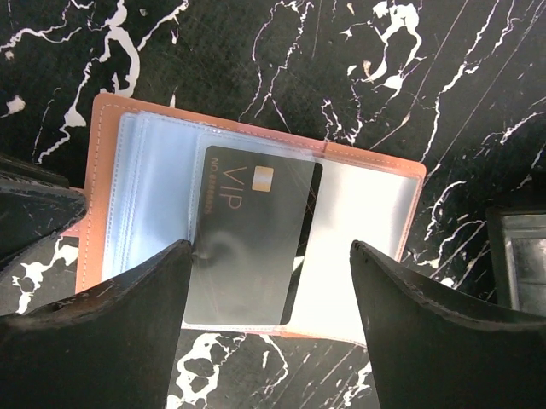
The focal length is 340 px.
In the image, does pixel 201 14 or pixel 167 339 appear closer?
pixel 167 339

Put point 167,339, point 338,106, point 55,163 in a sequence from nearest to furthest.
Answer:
1. point 167,339
2. point 55,163
3. point 338,106

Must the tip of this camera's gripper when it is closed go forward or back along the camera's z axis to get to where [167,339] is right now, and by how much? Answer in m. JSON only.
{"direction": "back", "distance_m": 0.036}

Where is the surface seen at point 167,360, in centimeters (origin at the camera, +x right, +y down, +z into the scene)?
(-3.7, 5.2, 11.4)

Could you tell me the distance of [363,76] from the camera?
162 millimetres

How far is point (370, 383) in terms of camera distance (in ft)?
0.684

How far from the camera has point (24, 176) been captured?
0.379 feet

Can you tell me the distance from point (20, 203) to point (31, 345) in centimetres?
7.2

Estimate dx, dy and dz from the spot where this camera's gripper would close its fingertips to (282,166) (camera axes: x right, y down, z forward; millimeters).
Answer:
(5, -38, 0)

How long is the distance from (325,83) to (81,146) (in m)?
0.112

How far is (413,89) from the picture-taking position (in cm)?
17.0

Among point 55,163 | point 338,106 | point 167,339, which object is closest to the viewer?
point 167,339

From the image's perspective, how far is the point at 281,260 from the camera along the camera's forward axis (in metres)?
0.160

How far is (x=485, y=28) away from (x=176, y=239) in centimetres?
18.9

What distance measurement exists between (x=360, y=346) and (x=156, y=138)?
0.533 ft

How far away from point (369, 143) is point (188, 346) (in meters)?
0.141

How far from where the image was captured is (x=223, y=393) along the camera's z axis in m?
0.185

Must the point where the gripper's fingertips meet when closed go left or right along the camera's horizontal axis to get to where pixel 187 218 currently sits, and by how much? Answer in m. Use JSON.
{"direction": "left", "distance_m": 0.039}

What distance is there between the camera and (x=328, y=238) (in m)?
0.166

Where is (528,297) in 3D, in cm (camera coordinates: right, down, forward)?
(13.1, 4.7, 17.2)

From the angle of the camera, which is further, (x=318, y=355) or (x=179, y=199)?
(x=318, y=355)

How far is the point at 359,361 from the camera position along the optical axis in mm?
202

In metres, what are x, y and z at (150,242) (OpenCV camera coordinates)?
(-0.057, 0.016, 0.151)

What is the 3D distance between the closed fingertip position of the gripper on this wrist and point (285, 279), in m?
0.022

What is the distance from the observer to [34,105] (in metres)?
0.133

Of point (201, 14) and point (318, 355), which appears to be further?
point (318, 355)

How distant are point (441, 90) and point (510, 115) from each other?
49 mm
